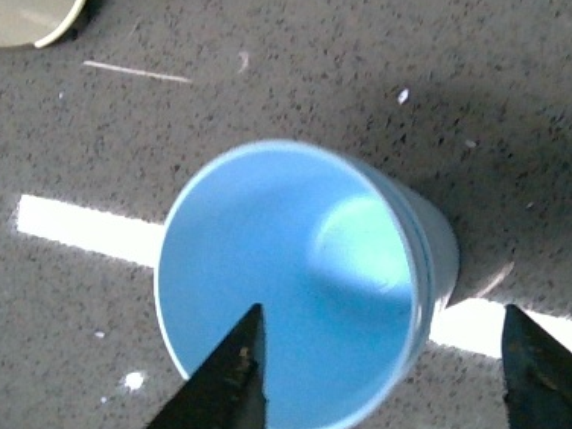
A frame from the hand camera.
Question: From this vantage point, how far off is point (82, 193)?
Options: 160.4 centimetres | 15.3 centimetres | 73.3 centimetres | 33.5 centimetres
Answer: 33.5 centimetres

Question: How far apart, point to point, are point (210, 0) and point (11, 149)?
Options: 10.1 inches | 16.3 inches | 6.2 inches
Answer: 6.2 inches

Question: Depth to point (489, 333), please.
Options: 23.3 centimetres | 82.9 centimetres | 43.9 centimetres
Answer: 23.3 centimetres

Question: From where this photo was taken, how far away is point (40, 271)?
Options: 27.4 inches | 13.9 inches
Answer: 13.9 inches

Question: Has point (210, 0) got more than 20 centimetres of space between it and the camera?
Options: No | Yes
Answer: Yes

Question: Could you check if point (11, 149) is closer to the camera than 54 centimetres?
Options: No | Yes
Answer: Yes

